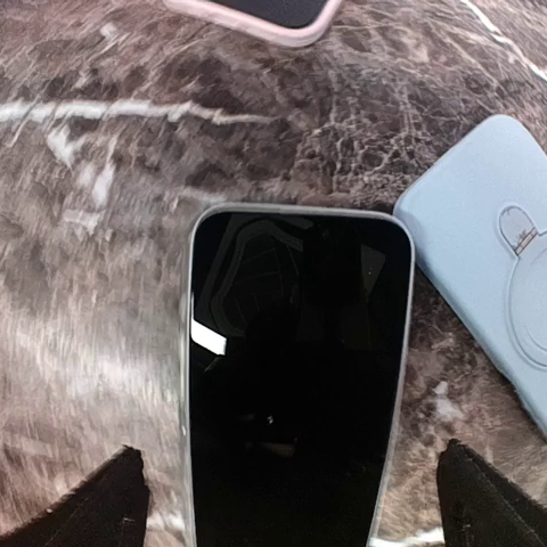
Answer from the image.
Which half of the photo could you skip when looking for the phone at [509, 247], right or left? left
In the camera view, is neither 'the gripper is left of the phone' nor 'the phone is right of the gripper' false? yes
